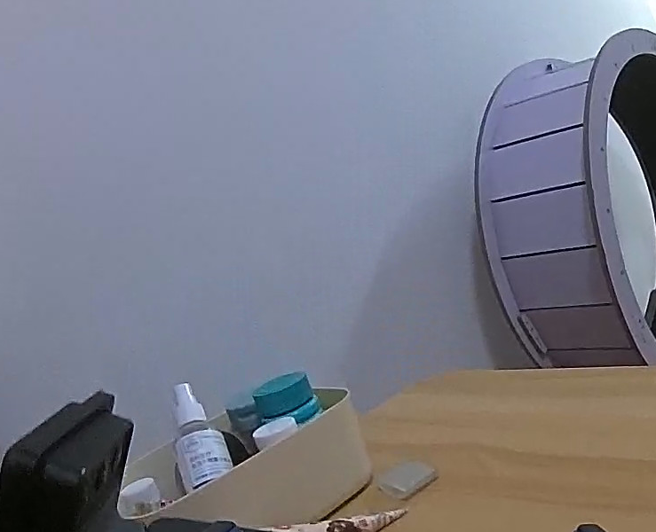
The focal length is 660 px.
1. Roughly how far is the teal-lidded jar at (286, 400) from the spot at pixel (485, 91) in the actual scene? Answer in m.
approximately 1.25 m
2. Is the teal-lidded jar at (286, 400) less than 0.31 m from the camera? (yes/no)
no
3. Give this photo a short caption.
Toiletries and a round slatted object by a plain wall
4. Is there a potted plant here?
No, there is no potted plant in view.
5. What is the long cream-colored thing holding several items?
A storage bin
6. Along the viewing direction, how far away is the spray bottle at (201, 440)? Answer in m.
approximately 0.45 m
